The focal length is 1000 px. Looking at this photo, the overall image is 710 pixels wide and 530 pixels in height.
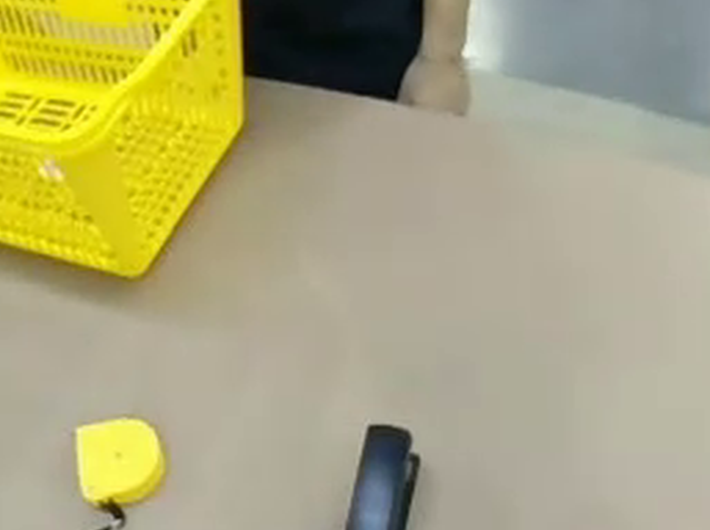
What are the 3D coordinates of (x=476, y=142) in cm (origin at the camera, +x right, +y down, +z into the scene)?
(10.2, -10.3, 83.2)

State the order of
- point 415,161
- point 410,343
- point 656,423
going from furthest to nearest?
point 415,161 → point 410,343 → point 656,423

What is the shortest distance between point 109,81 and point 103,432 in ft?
1.24

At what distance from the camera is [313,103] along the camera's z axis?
0.88 meters

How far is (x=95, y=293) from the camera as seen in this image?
30.28 inches

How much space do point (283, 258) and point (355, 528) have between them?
0.26m

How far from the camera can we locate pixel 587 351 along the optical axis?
692mm

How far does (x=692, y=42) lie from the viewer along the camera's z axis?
7.586ft

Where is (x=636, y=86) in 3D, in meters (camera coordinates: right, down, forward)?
(0.649, -0.412, 2.227)

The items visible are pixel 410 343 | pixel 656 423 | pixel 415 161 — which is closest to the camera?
pixel 656 423

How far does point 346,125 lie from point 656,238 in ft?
0.91

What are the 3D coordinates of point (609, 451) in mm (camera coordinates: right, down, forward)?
(170, 118, 641)

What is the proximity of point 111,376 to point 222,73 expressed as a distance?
9.96 inches

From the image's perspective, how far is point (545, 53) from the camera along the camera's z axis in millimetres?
2316

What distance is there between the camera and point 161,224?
764mm

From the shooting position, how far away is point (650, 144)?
2.11 meters

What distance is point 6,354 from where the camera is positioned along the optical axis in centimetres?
74.1

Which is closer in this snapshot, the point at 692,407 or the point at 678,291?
the point at 692,407

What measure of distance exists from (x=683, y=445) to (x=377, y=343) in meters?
0.23

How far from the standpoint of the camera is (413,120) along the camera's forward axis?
0.85 meters

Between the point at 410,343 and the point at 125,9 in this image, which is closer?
the point at 410,343

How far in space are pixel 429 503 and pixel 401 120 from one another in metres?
0.35
